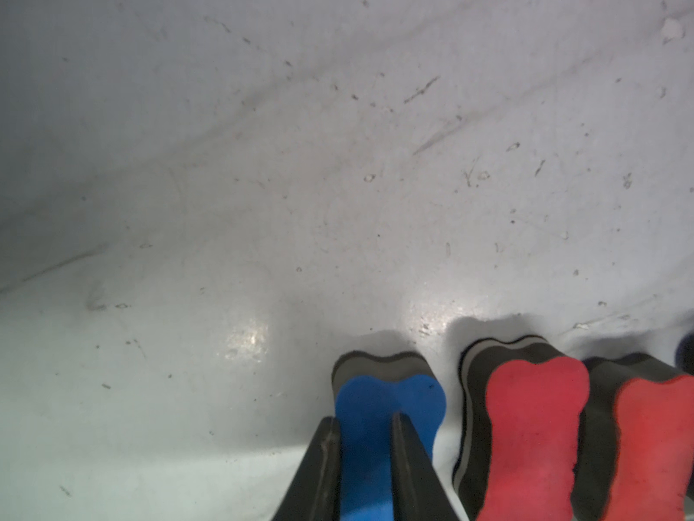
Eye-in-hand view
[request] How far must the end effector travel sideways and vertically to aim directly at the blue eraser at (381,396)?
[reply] right by 0.7 centimetres, up by 1.6 centimetres
